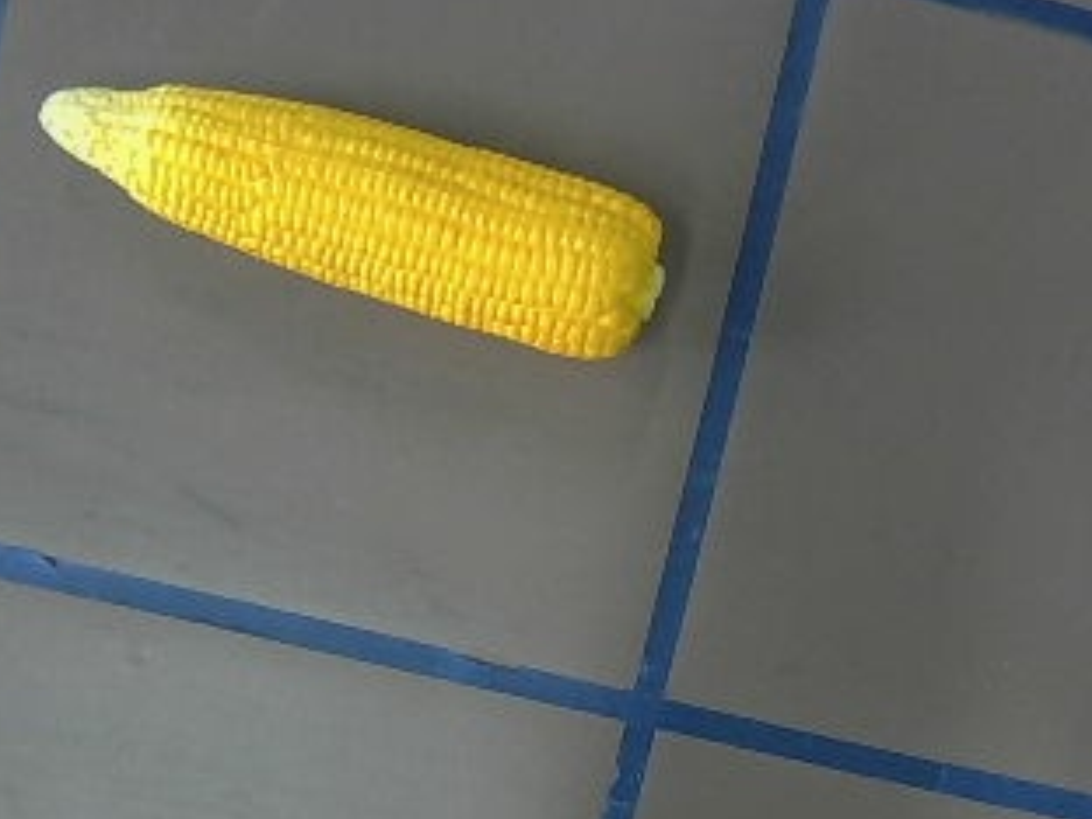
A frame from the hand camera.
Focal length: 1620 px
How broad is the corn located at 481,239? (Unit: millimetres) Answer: 47 millimeters
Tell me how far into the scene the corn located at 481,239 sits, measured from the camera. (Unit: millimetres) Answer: 452 millimeters
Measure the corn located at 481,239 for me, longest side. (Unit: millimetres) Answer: 184 millimeters
